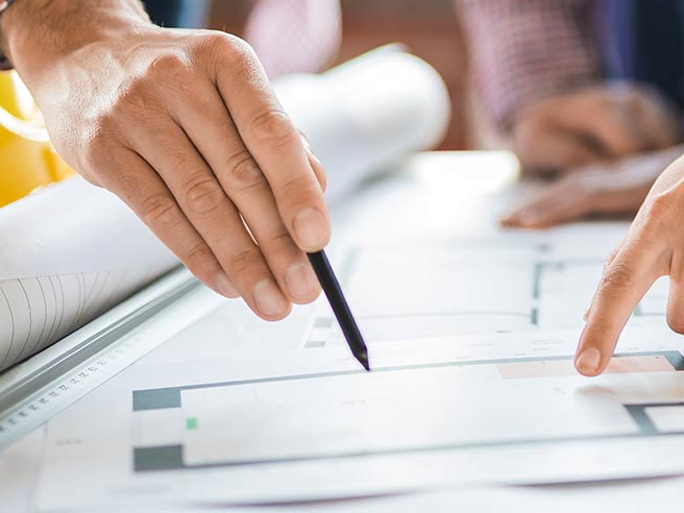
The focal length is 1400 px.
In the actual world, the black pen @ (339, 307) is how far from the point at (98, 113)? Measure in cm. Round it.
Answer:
15 centimetres.
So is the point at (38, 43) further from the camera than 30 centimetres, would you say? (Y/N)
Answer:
Y.
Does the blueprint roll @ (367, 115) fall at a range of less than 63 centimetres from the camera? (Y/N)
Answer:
N.
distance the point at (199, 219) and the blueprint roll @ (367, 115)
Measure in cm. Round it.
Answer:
41 centimetres.
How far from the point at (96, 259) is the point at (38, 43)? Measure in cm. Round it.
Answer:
12 centimetres.
